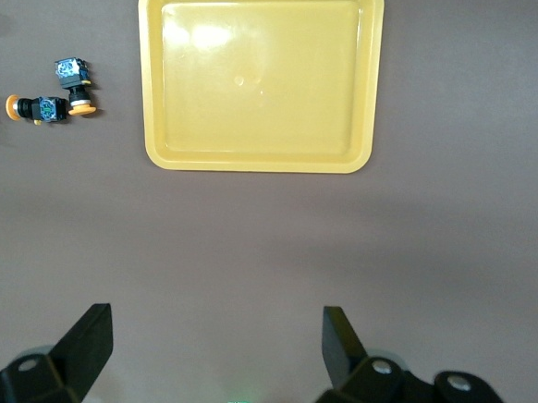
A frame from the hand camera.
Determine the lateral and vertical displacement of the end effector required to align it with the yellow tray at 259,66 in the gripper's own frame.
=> right: 3.6 cm; up: 18.8 cm
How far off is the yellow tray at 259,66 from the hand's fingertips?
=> 43.2 cm
